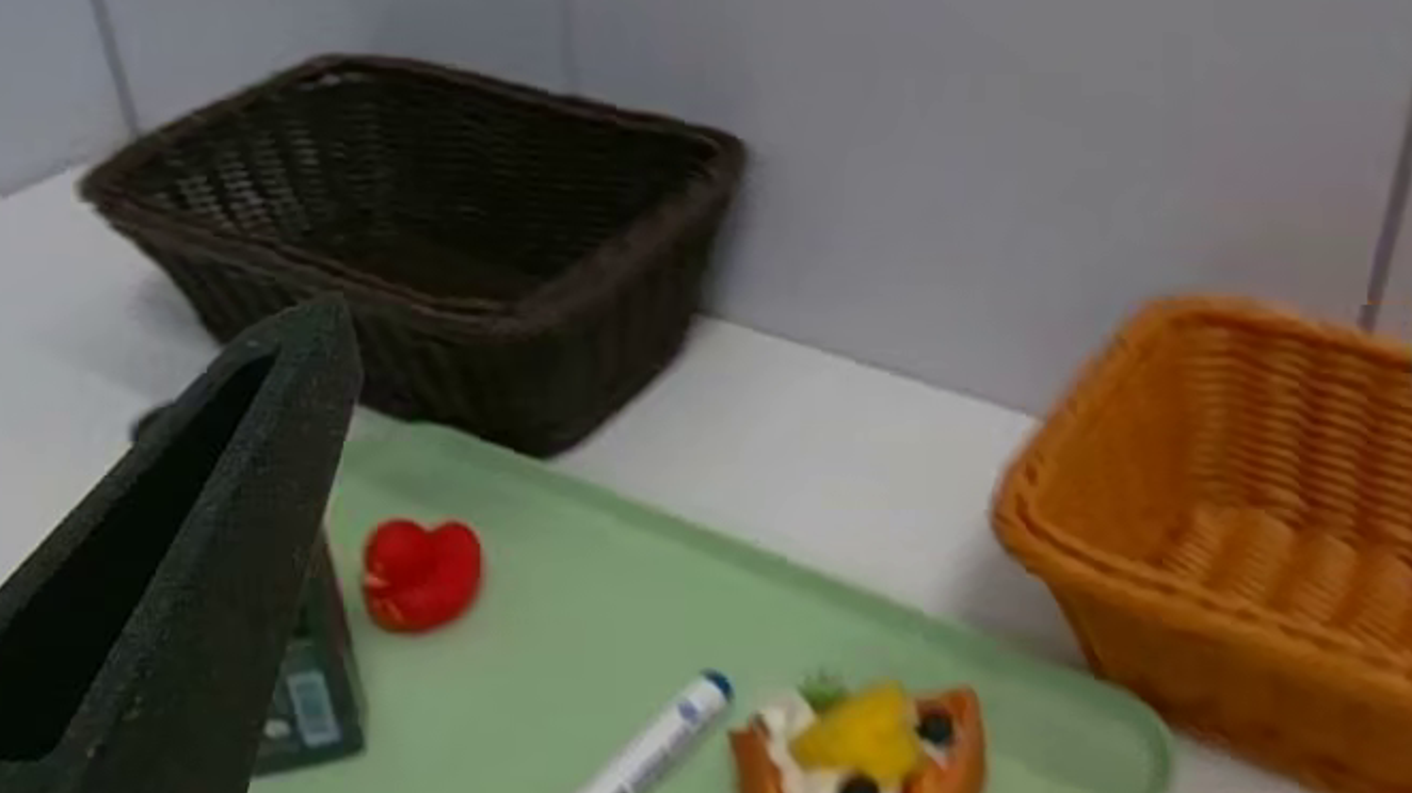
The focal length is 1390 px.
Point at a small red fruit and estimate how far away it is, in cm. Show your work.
Position in the image: (423, 572)
Opposite edges: (422, 523), (422, 634)
Apparent size = 634 - 523 = 111 px
Real size ≈ 4.2 cm
Distance = focal length · real size / apparent size = 1390 · 4.2 / 111 = 52.6 cm
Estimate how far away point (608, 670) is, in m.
0.514
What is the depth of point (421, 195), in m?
0.786
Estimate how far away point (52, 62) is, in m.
0.898
